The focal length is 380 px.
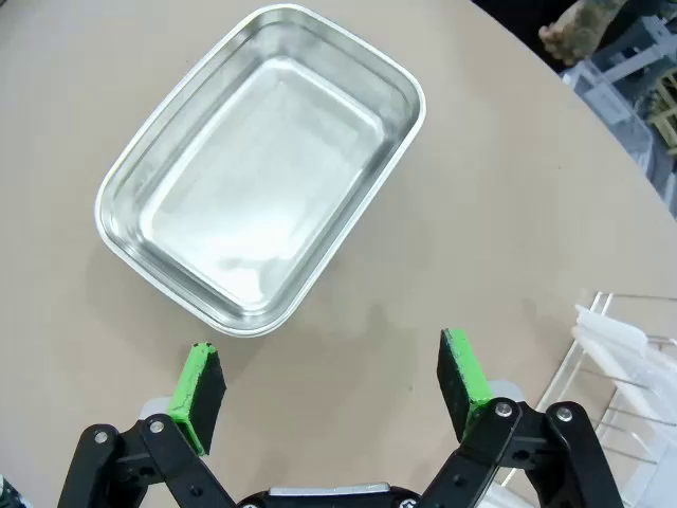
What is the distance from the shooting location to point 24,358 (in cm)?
21.2

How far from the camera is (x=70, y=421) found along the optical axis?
0.211m

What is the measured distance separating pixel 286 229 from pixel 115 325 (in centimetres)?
13.4

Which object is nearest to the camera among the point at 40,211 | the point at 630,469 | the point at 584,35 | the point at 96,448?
the point at 96,448

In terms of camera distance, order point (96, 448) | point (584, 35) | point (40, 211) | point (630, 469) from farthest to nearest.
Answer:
point (584, 35), point (630, 469), point (40, 211), point (96, 448)

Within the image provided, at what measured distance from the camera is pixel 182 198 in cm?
24.2

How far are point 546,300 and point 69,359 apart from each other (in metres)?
0.366

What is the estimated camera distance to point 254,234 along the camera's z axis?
0.813ft

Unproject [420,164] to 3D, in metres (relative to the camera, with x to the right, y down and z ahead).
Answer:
(0.057, -0.070, 0.273)

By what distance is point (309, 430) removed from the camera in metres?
0.238

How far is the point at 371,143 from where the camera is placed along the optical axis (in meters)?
0.268

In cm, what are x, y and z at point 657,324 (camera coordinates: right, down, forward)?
(34.5, 7.1, 31.7)

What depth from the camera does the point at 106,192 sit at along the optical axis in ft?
0.644

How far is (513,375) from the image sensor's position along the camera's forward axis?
0.893 feet

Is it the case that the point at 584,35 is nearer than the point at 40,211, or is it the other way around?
the point at 40,211

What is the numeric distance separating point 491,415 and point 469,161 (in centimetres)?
23.3

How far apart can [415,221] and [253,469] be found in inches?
8.05

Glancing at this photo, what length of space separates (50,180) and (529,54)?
17.18 inches

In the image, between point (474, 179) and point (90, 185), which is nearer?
point (90, 185)

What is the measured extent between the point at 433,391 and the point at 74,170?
307 mm

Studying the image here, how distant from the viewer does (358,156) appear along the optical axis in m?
0.265

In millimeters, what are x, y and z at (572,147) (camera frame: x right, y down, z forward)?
(218, -106, 308)
